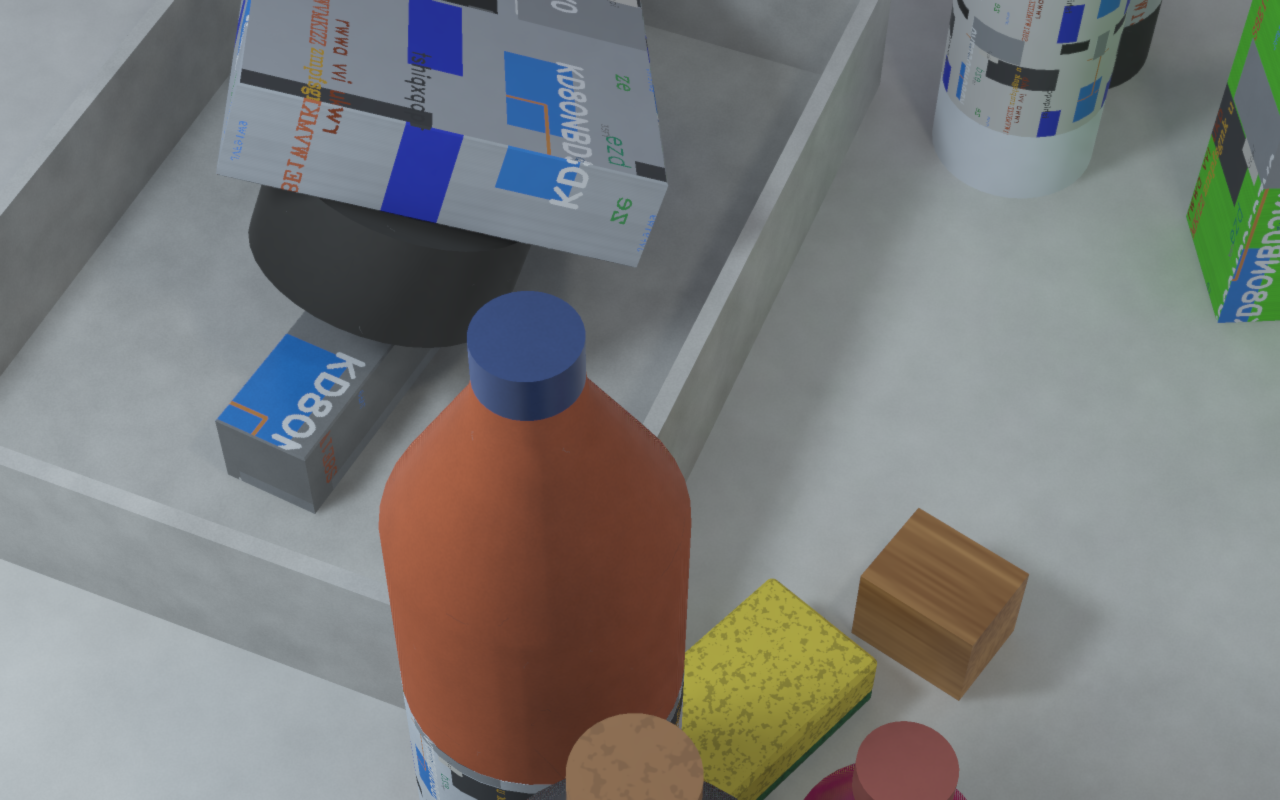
* **estimated 3D distance, the block at pixel <938, 603> to the sponge at pixel <769, 690>:** 7.2 cm
* **gripper opening for the block at pixel <938, 603>:** 6.2 cm
* **closer: the bottle at pixel <532, 562> or the block at pixel <938, 603>:** the bottle
